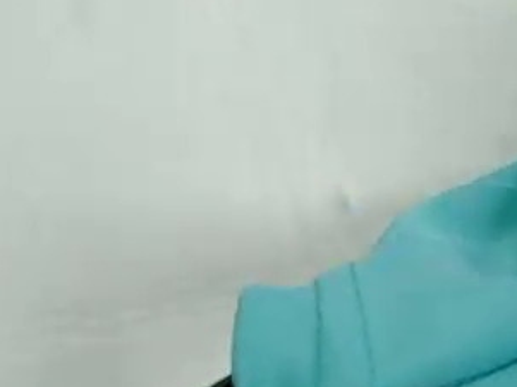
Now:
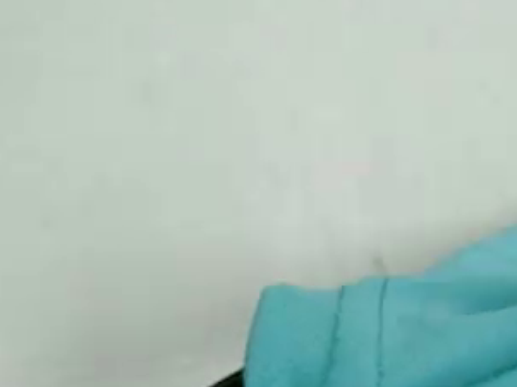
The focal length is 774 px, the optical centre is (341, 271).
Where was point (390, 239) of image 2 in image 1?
[356, 182]
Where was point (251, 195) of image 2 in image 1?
[201, 131]
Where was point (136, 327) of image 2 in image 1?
[75, 279]
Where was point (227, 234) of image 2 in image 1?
[175, 176]
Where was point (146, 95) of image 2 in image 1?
[81, 16]
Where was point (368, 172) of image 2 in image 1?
[331, 106]
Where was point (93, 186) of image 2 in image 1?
[24, 121]
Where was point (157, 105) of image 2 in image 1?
[93, 28]
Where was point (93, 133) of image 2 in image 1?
[22, 60]
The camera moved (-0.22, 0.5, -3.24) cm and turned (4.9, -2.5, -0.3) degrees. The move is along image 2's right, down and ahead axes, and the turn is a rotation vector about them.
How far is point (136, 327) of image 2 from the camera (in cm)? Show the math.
Same point in image 1: (75, 279)
Lens distortion: small
Without the rotation = (75, 279) rotated by (-4.9, 2.5, 0.3) degrees = (111, 344)
Disparity in x = 111 − 136 = -25 px
Pixels from centre = 111 − 341 = -230 px
Depth = (focal length × move right − pixels from centre × move ahead) ÷ disparity = (774 × (-0.22) − (-230) × (-3.24)) ÷ (-25) = (-170.28 − 745.2) ÷ (-25) = -915.48 ÷ (-25) = 36.6 cm
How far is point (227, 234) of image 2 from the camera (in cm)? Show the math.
Same point in image 1: (175, 176)
Lens distortion: small
Without the rotation = (175, 176) rotated by (-4.9, 2.5, 0.3) degrees = (211, 242)
Disparity in x = 211 − 227 = -16 px
Pixels from centre = 211 − 341 = -130 px
Depth = (focal length × move right − pixels from centre × move ahead) ÷ disparity = (774 × (-0.22) − (-130) × (-3.24)) ÷ (-16) = (-170.28 − 421.2) ÷ (-16) = -591.48 ÷ (-16) = 37.0 cm
